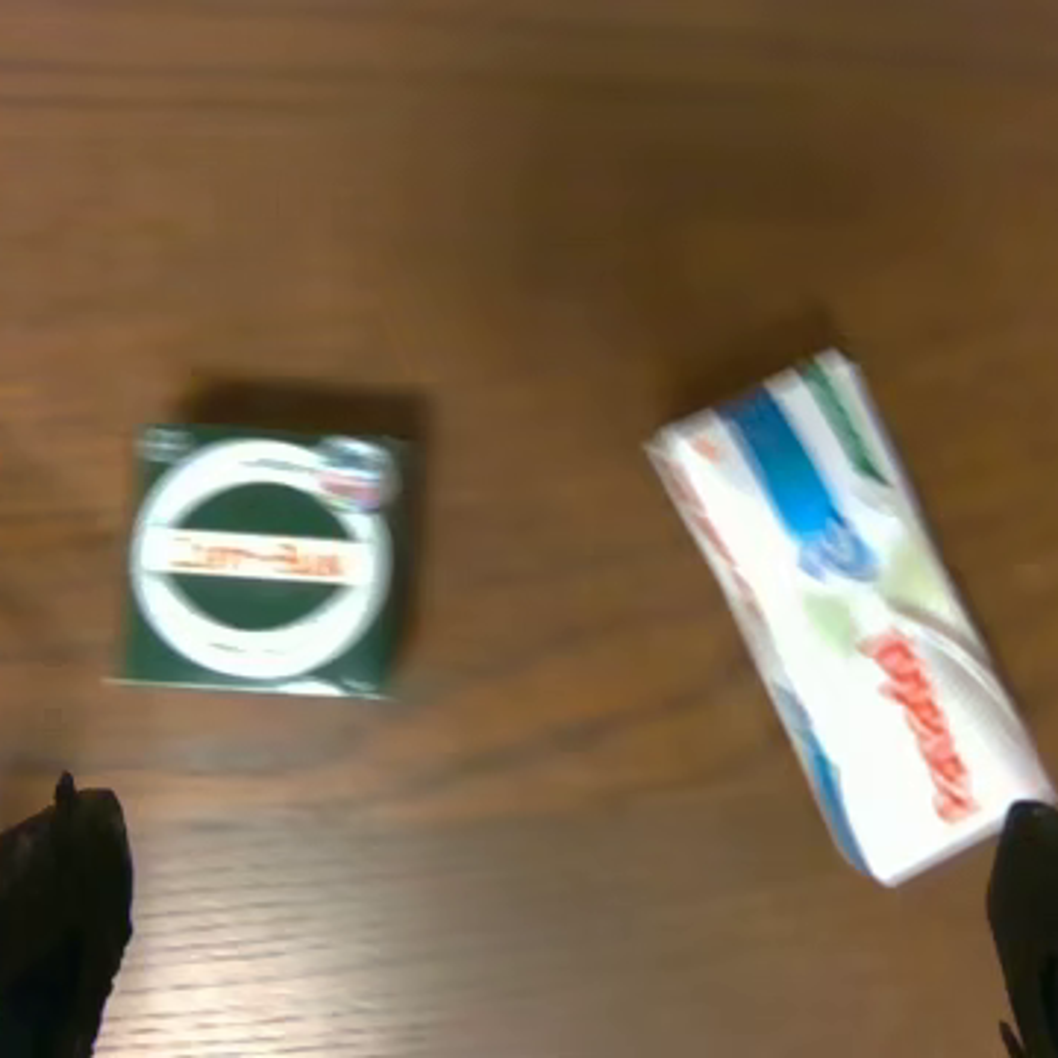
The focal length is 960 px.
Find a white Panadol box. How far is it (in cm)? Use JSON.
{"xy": [780, 465], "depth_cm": 23.2}
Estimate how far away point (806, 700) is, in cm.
22.9
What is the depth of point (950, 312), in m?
0.262
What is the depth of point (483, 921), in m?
0.250
